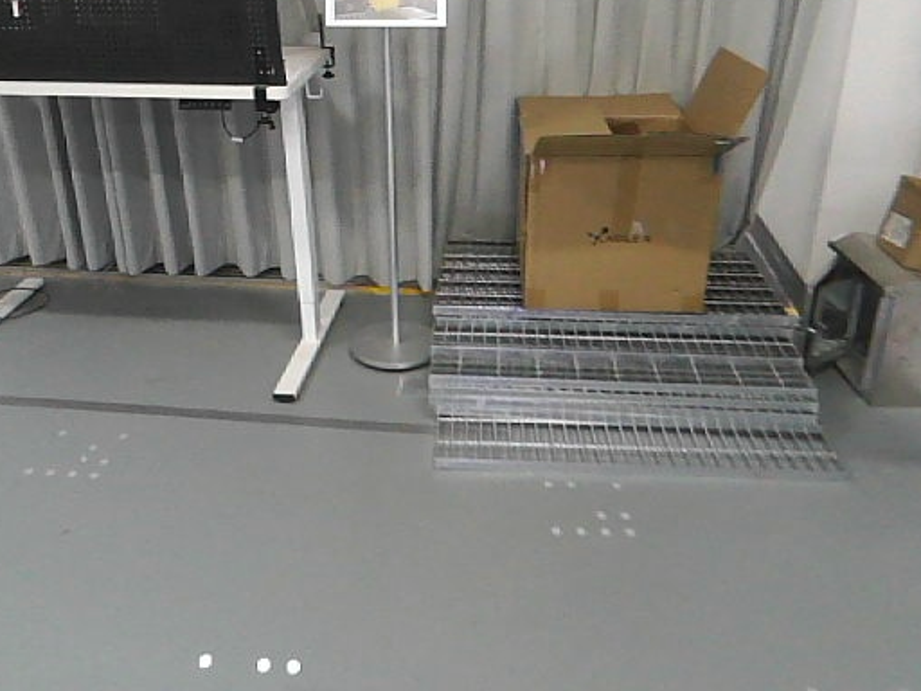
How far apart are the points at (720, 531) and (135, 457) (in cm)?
142.2
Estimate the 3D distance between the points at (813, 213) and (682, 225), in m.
0.77
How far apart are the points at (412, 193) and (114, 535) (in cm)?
142.2
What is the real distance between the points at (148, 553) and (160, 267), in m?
1.53
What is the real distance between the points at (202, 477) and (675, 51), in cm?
190.0
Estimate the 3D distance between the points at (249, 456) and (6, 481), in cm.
59.0
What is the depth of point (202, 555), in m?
1.96
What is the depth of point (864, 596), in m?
1.77
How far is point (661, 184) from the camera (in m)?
2.30
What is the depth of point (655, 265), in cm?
234.8
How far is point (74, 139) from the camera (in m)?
3.04
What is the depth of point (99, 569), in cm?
187.3
